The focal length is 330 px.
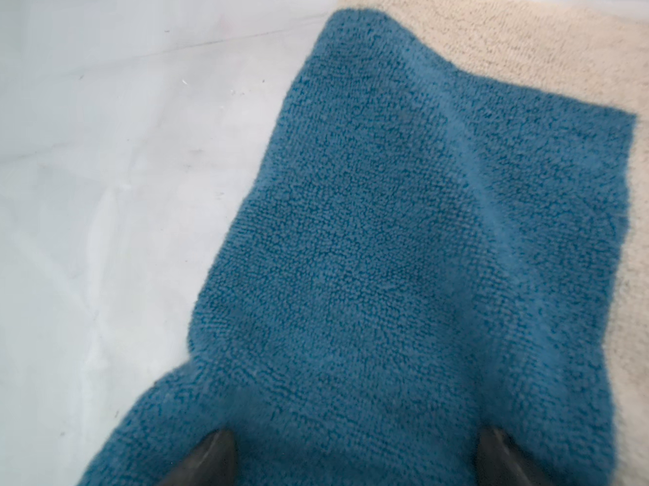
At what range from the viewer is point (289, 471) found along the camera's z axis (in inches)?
3.59

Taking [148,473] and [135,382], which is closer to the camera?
[148,473]

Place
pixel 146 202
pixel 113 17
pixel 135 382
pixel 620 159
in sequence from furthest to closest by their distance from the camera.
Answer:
pixel 113 17
pixel 146 202
pixel 135 382
pixel 620 159

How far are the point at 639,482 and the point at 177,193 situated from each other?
0.183 m

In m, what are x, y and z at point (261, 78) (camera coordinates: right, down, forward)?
(-0.030, -0.075, 0.171)

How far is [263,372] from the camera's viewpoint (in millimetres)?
96

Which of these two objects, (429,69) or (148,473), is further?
(429,69)

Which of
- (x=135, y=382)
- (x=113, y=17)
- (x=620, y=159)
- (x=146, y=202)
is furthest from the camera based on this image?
(x=113, y=17)

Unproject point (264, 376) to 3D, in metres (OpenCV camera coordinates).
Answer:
(-0.017, 0.036, 0.096)

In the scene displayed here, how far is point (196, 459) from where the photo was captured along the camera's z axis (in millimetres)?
81

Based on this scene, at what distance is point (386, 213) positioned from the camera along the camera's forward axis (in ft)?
0.363

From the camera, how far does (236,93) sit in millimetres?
171

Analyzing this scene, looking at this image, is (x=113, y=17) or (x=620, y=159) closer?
(x=620, y=159)

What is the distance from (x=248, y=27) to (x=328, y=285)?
0.497 ft

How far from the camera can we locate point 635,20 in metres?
0.129

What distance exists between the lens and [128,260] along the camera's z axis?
0.477 feet

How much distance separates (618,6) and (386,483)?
19.6cm

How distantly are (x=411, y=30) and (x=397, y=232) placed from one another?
8.8 cm

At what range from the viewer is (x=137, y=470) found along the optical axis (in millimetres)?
83

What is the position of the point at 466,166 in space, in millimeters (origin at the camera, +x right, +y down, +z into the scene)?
(47, -24, 107)

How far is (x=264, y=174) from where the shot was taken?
0.122 meters

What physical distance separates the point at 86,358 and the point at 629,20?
0.822ft

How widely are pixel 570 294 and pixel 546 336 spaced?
0.65 inches
